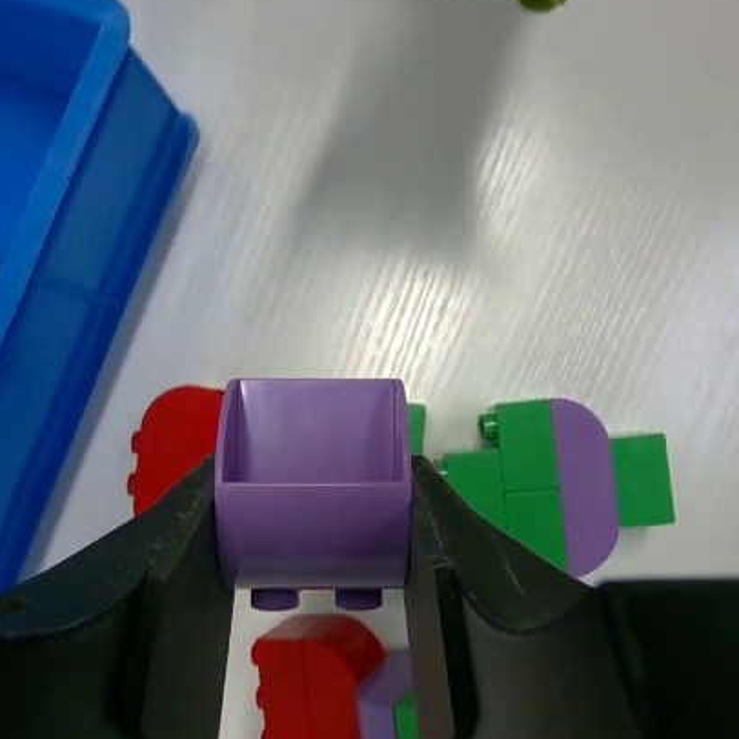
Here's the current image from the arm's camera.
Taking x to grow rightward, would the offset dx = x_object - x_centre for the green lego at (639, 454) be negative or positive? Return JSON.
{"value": "positive"}
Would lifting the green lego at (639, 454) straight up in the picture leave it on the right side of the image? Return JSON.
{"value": "yes"}
